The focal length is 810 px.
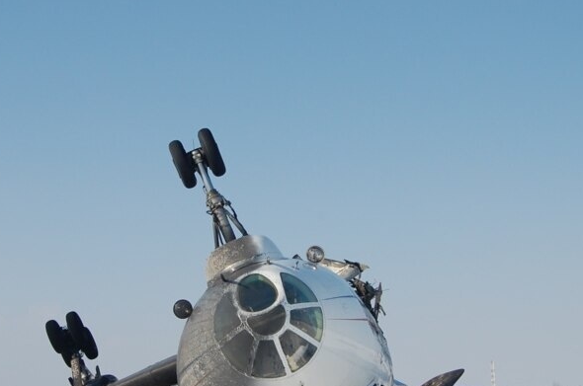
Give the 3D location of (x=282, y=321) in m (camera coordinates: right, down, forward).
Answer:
(-0.18, 2.40, 15.03)

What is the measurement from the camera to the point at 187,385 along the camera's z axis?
16231 millimetres

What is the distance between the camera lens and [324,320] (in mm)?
15505

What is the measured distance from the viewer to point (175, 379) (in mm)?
21528

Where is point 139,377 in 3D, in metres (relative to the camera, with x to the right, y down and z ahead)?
(-4.14, 5.05, 21.74)

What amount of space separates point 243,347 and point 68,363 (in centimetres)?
1059

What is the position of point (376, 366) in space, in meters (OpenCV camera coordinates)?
(1.70, 3.50, 16.30)

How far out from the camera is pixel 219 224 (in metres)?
21.0

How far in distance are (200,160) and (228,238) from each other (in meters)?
3.22

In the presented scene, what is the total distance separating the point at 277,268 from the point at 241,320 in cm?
156

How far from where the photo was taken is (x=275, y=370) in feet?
48.7

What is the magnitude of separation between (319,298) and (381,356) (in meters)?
2.05

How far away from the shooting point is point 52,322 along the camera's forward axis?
2361cm

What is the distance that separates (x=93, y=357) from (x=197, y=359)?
8.95 m

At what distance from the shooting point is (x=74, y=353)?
23435 millimetres

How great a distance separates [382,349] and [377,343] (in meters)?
0.38

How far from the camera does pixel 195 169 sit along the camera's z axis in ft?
75.3

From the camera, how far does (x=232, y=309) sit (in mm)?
15465
